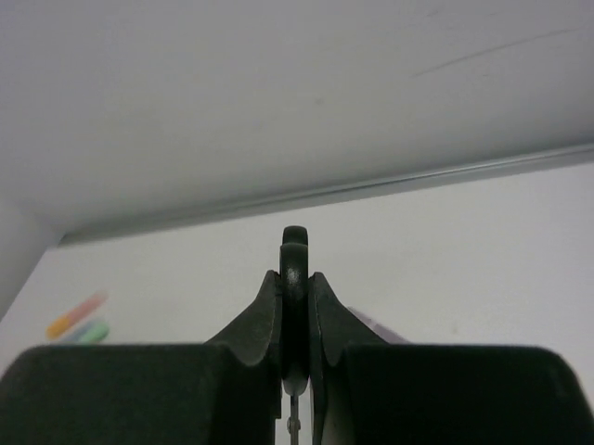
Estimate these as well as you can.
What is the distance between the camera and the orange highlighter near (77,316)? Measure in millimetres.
Around 621 millimetres
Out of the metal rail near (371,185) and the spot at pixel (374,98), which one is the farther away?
The metal rail near (371,185)
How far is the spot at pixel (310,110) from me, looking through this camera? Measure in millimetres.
Around 528 millimetres
